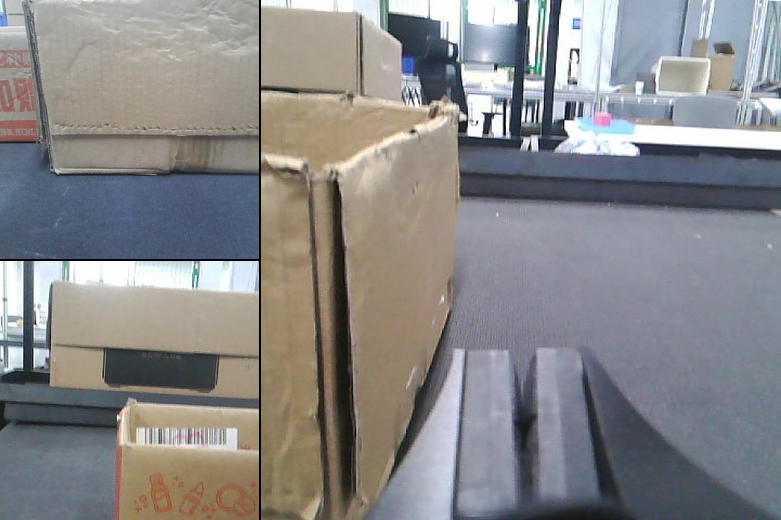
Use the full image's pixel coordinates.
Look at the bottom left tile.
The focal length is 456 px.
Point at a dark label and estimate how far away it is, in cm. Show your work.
Pixel: (161, 370)
Endpoints: (104, 366), (216, 373)
Apparent span = √((216 - 104)² + (373 - 366)²) = 112 px
True span ≈ 23.4 cm
Depth = focal length · true span / apparent span = 456 · 23.4 / 112 = 95.3 cm
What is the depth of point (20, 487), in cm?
64.7
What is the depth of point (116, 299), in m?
0.893
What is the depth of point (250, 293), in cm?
89.8
